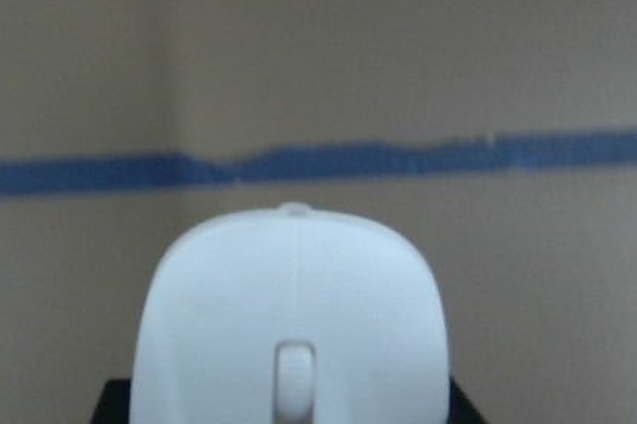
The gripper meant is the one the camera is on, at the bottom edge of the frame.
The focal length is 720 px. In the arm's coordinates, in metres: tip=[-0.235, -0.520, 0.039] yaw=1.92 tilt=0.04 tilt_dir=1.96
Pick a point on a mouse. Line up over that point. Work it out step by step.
Mouse: pixel (289, 398)
Going straight down, the gripper lands at: (275, 410)
Gap right in the picture ≈ -0.001 m
Gap up in the picture ≈ 0.015 m
Picture right, in the arm's axes = (cos(yaw), sin(yaw)) = (cos(1.92), sin(1.92)) = (-0.342, 0.940)
Picture up, in the arm's axes = (-sin(yaw), cos(yaw)) = (-0.940, -0.342)
Move = gap right × picture right + gap up × picture up = -0.001 × (-0.342, 0.940) + 0.015 × (-0.940, -0.342) = (-0.014, -0.006) m
New position = tip + move = (-0.235, -0.520) + (-0.014, -0.006) = (-0.249, -0.526) m
Distance to move = √((-0.014)² + (-0.006)²) = 0.015 m
Lined up already (within 0.02 m)? 0.015 < 0.02, so yes
